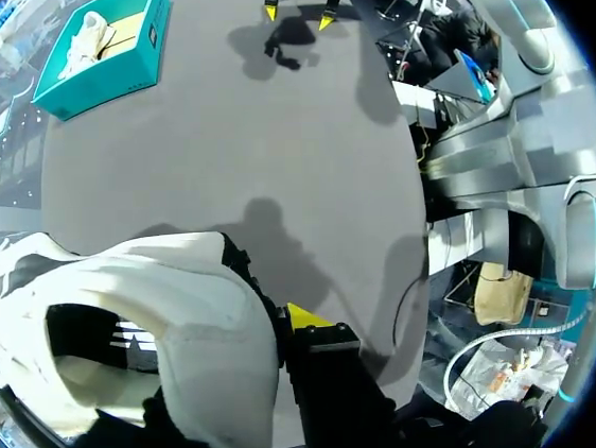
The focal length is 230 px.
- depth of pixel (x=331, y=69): 18.0 inches
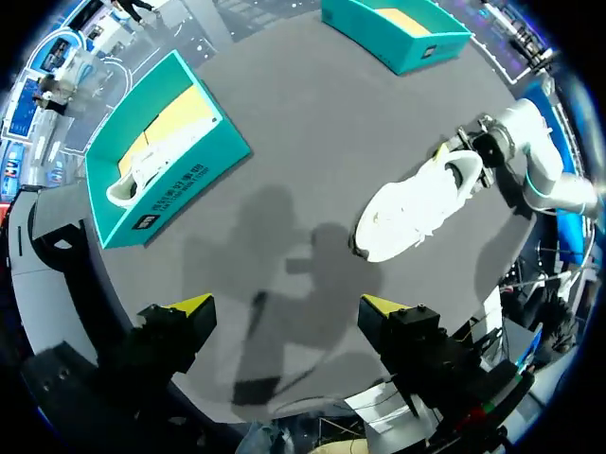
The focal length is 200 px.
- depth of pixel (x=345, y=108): 14.1 inches
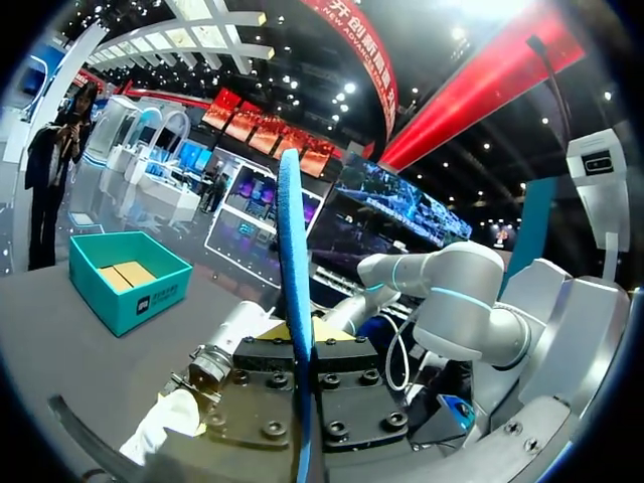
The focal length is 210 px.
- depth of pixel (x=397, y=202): 87.3 inches
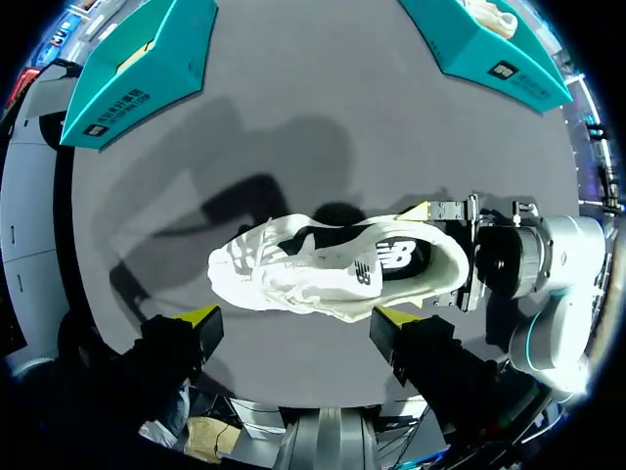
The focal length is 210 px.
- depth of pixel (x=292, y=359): 11.8 inches
